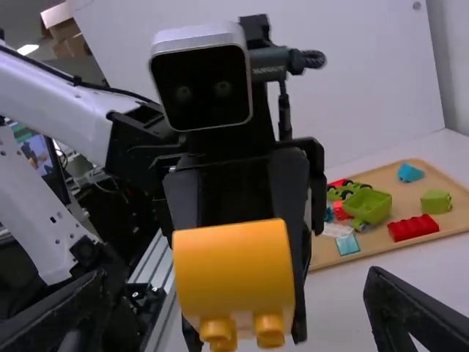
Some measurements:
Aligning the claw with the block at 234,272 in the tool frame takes 0.1 cm left and 1.8 cm up.
